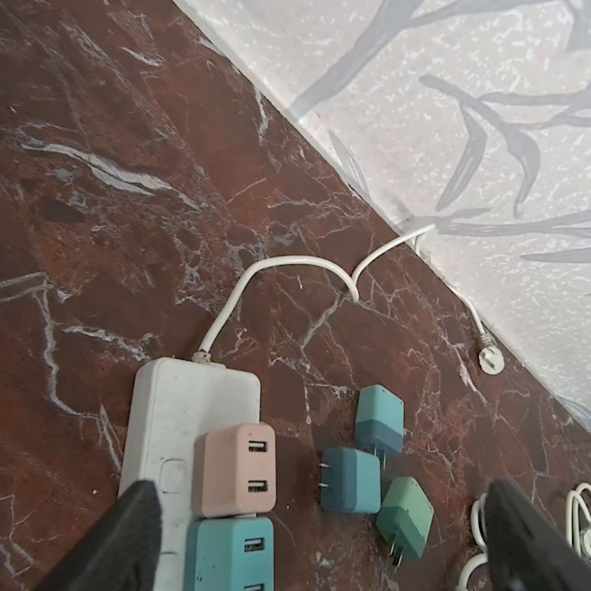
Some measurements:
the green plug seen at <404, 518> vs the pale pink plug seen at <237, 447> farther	The green plug.
